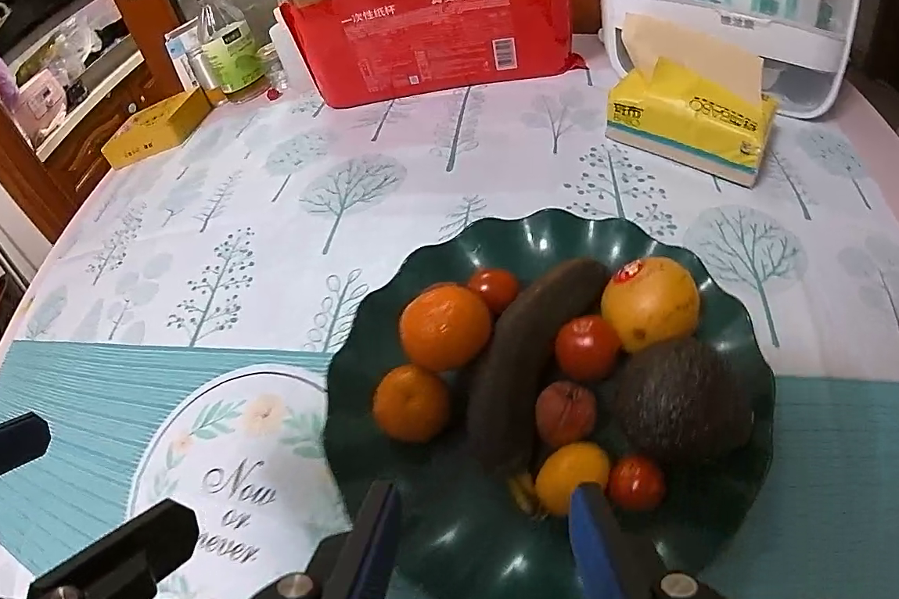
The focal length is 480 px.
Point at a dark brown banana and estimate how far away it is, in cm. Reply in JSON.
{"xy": [522, 372], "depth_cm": 22.9}
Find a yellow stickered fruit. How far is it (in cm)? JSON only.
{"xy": [649, 301], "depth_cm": 22.3}
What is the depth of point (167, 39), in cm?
49.9
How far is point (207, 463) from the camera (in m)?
0.270
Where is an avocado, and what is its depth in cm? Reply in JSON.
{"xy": [683, 398], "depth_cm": 19.1}
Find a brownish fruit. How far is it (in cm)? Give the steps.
Pixel: (563, 414)
Edge pixels: (535, 416), (596, 416)
Apparent size = 596 − 535 = 61 px
True size ≈ 2.9 cm
Depth = focal length × true size ÷ apparent size = 480 × 2.9 ÷ 61 = 22.8 cm
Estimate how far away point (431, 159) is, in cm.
38.8
